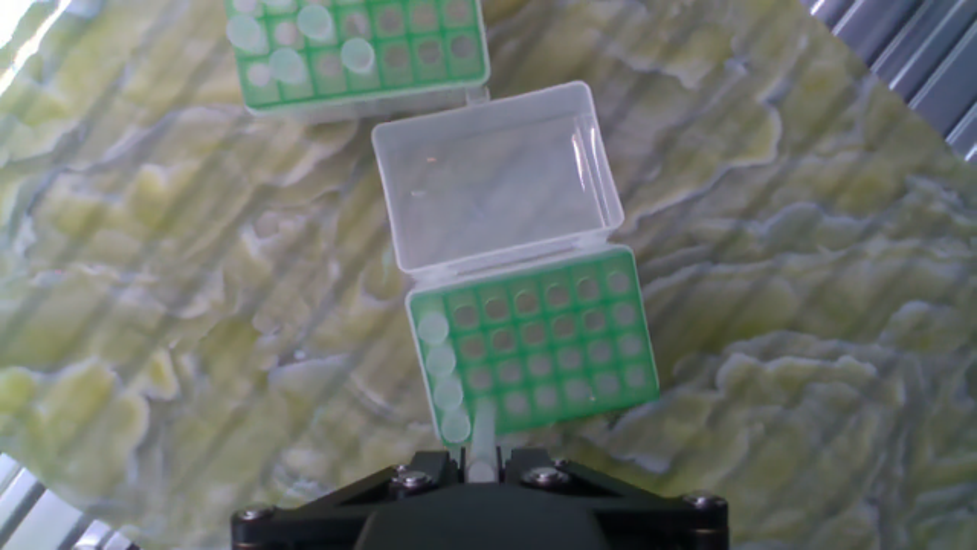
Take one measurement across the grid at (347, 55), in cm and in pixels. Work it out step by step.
Real size ≈ 12.1 cm
Opposite edges: (235, 55), (486, 55)
Apparent size = 486 − 235 = 251 px
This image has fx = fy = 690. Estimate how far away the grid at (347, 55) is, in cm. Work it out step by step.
Depth = focal length × real size ÷ apparent size = 690 × 12.1 ÷ 251 = 33.3 cm
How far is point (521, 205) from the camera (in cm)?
48.6
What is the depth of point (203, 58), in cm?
46.3
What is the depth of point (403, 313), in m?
0.494
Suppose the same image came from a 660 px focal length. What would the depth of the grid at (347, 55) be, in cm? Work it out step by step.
Depth = focal length × real size ÷ apparent size = 660 × 12.1 ÷ 251 = 31.8 cm
